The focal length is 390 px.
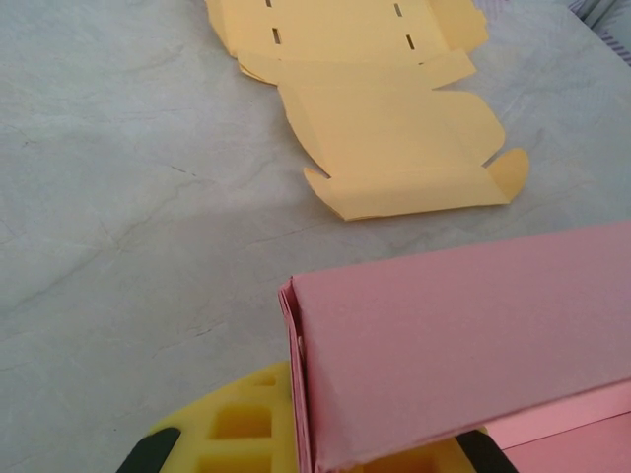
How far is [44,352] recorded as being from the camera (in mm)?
186

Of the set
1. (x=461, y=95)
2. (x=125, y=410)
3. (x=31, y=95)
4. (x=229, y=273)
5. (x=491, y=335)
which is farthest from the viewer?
(x=461, y=95)

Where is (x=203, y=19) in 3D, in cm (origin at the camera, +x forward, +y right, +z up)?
(35.8, -9.9, 20.4)

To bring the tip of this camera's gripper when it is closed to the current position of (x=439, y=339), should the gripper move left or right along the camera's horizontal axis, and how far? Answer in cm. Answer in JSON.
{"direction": "right", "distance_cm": 1.9}

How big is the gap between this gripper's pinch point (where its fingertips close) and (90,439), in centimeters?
13.9

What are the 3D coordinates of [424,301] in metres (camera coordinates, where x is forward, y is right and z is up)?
(0.068, 0.020, -0.011)

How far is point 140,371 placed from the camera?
0.191m

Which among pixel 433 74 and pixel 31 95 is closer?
pixel 31 95

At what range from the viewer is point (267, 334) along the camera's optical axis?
0.705 feet

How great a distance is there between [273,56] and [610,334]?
0.346 meters

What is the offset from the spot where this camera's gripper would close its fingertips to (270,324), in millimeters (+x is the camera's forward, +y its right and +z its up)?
(126, -23, -14)

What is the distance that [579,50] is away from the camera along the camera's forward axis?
0.502m

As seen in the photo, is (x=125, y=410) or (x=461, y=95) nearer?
(x=125, y=410)

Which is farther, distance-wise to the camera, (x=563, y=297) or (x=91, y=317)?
(x=91, y=317)

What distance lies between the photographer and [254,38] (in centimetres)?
34.7

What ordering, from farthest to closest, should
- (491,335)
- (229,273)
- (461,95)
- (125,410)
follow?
(461,95) → (229,273) → (125,410) → (491,335)

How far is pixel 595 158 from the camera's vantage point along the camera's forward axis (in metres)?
0.378

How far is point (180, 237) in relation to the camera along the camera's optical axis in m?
0.234

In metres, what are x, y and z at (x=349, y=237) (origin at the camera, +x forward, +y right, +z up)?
(0.262, 0.027, 0.000)

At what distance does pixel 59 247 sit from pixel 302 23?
29.5 cm

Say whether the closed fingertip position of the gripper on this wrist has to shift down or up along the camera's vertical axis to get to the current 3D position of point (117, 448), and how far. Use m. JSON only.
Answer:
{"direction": "down", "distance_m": 0.060}

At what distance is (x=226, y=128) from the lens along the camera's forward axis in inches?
11.44

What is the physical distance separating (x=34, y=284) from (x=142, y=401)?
86 mm

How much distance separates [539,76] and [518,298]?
0.480 metres

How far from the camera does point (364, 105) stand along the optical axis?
338 millimetres

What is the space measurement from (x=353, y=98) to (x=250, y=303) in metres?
0.212

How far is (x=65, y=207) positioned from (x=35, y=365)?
92 mm
